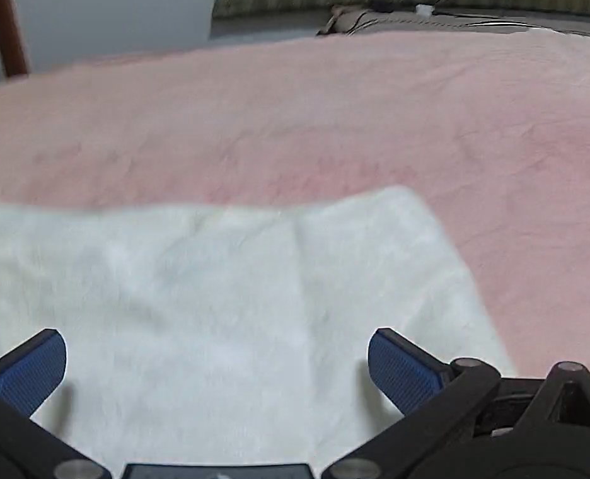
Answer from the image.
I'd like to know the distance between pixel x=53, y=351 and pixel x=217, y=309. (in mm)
They're about 86 mm apart.
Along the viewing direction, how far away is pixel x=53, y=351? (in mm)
Approximately 112 mm.
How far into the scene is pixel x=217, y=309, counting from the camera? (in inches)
Roughly 7.6 in.
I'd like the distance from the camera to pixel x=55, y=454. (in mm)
Roughly 58 mm from the viewpoint.
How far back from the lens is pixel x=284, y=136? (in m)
0.384 m, roughly.
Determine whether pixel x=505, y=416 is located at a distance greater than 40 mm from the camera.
yes
